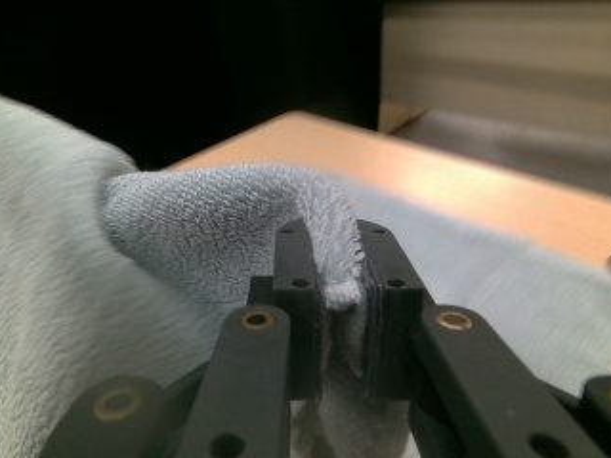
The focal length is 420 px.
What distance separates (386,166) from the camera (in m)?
0.538

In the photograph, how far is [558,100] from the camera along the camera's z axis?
1.311 metres

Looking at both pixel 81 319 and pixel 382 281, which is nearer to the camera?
pixel 382 281

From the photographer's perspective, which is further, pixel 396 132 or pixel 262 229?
pixel 396 132

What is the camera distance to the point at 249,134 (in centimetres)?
69.3

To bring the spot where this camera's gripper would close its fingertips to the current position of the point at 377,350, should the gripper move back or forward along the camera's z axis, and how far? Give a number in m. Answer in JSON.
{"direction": "back", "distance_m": 0.028}

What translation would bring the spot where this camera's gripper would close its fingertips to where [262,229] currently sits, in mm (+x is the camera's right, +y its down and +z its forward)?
(-20, -6, 30)

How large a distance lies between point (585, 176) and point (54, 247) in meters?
1.729

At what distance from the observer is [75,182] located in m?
0.149

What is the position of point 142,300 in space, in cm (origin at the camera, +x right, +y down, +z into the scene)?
(-5.6, 2.4, 14.0)

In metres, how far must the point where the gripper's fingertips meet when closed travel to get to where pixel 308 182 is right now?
0.033

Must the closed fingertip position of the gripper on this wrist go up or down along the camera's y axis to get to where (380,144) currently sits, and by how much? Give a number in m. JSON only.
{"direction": "up", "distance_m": 0.128}

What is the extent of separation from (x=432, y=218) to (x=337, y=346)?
14.36 inches

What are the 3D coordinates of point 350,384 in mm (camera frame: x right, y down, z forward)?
(10, 35, 94)

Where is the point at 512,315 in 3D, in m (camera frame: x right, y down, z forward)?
(0.159, 0.067, 0.323)

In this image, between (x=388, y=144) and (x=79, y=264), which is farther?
(x=388, y=144)

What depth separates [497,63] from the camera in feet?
4.506

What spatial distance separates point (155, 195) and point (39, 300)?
0.161 ft

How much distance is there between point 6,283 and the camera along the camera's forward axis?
142 mm

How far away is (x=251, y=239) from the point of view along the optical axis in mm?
144

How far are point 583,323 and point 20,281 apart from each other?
0.351 meters

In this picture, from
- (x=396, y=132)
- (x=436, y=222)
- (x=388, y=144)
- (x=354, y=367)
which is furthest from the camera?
(x=396, y=132)

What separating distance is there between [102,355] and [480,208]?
15.86 inches

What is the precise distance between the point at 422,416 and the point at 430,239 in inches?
13.77

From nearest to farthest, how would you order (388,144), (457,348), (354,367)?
(457,348) < (354,367) < (388,144)

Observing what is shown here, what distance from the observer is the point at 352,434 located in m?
0.099

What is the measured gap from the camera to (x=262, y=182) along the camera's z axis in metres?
0.135
